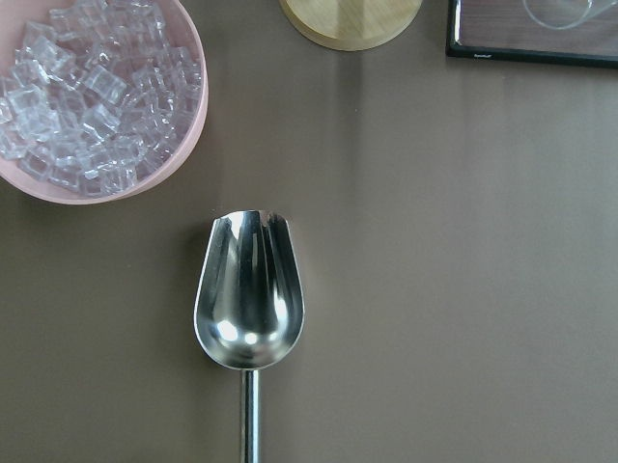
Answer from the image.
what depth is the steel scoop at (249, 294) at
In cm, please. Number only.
40.8
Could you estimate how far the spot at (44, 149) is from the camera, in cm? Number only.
37.8
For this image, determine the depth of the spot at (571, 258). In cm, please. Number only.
42.7
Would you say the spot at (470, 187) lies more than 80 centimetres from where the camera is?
No.
